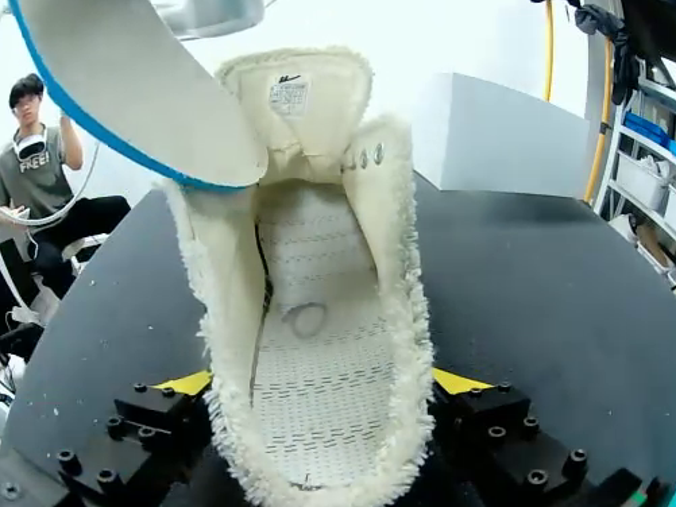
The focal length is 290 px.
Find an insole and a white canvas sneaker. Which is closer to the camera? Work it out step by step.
Insole: at (321, 383), depth ≈ 11.4 cm
White canvas sneaker: at (301, 260), depth ≈ 18.3 cm
Depths: 11.4 < 18.3
Closer to the camera: insole
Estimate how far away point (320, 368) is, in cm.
12.0
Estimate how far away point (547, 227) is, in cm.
24.5
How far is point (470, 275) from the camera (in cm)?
18.3
